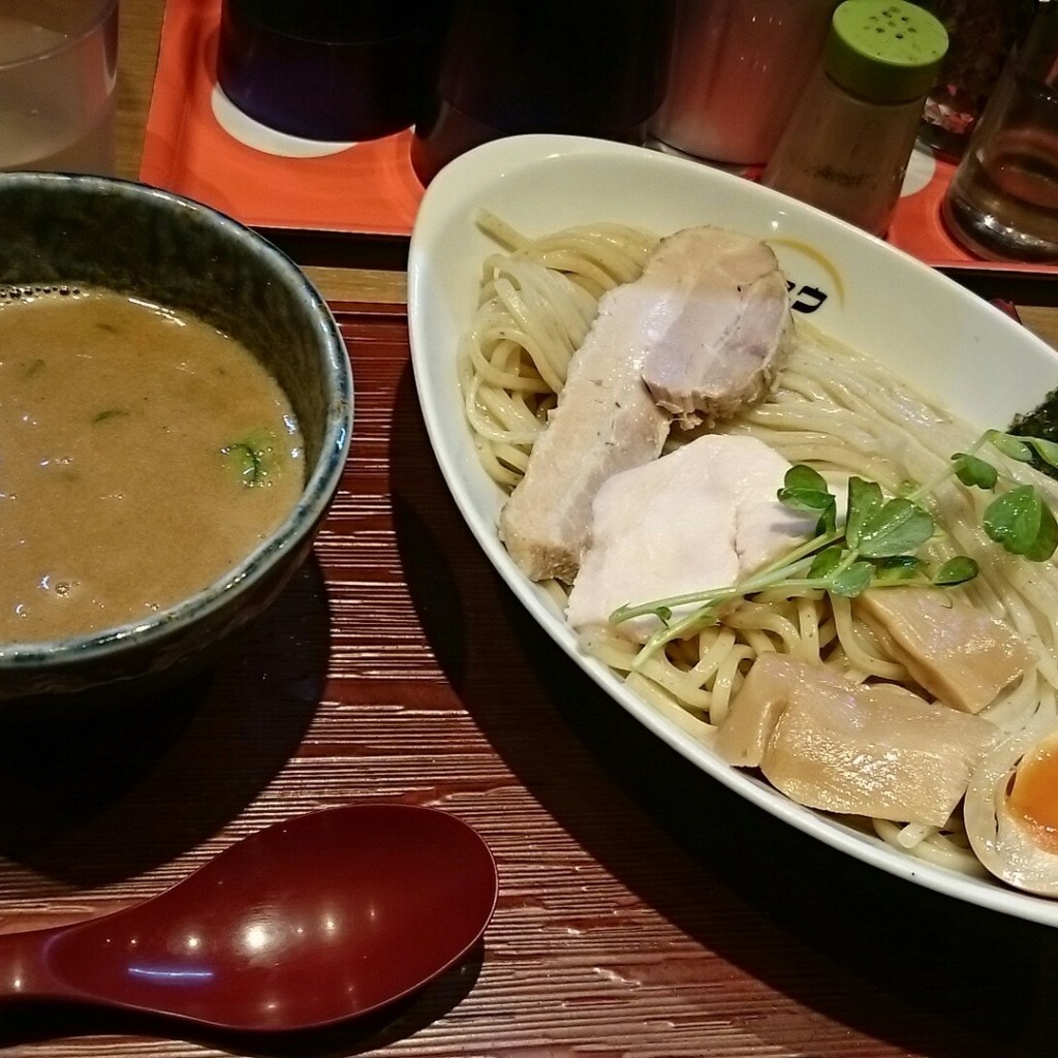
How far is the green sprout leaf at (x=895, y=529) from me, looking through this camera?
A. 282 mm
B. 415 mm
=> B
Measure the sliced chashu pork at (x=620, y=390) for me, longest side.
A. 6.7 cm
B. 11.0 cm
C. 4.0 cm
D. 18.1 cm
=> B
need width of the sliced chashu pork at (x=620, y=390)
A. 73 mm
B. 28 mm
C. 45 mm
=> C
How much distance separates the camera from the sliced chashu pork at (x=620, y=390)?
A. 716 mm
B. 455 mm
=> B
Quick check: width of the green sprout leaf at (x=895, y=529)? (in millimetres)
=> 14 mm
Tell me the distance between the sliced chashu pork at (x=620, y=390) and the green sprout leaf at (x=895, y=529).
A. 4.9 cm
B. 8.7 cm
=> B
